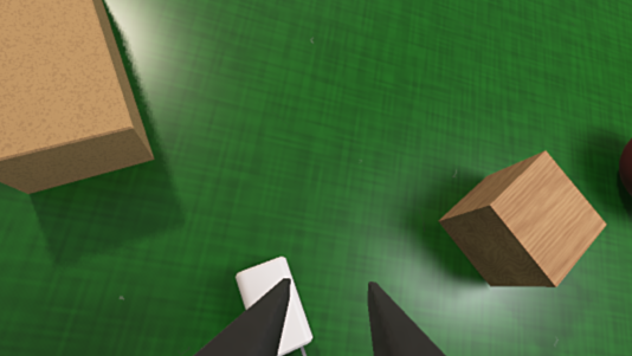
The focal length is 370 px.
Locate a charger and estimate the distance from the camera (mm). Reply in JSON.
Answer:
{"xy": [295, 321], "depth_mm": 176}

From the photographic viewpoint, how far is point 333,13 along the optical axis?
249 mm

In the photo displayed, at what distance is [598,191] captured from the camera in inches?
10.06

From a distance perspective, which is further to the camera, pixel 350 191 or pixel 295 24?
pixel 295 24

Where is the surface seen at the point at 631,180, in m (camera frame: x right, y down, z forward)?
(0.214, 0.002, 0.238)

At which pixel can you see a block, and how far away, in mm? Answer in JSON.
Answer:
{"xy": [524, 225], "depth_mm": 177}

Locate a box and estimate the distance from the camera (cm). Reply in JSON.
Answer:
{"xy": [43, 78], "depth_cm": 15.8}

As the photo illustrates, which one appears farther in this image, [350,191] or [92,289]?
[350,191]

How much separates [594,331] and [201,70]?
292 millimetres

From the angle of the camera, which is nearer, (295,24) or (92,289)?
(92,289)

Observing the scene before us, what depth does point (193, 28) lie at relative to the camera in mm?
226

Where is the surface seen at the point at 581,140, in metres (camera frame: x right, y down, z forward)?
(0.199, -0.028, 0.265)

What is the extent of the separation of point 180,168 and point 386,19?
17.1 centimetres

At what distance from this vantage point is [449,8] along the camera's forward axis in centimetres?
27.2

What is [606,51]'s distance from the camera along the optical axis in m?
0.297

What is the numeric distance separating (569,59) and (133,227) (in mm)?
331

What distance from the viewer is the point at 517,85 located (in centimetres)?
26.6

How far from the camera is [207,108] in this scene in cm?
21.4

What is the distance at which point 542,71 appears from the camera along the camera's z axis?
0.275 m

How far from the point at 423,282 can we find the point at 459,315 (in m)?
0.029
